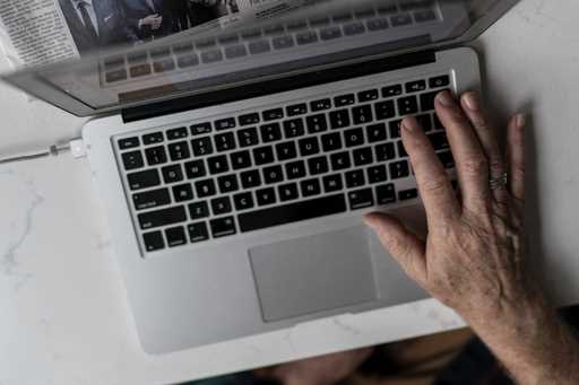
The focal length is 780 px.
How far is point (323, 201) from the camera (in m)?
0.667
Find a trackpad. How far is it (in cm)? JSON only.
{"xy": [313, 273], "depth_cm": 68.2}
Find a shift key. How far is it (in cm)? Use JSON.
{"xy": [162, 217], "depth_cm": 65.7}
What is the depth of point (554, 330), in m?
0.692
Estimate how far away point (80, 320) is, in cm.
70.4
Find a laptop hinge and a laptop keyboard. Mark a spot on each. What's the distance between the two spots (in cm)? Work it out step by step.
Laptop hinge: pixel (276, 85), depth ≈ 65.0 cm
Laptop keyboard: pixel (277, 163), depth ≈ 65.7 cm
Difference across the image ≈ 6.4 cm
Depth difference = 65.7 - 65.0 = 0.7 cm
Total distance = √(difference across the image² + depth difference²) = √(6.4² + 0.7²) = 6.4 cm
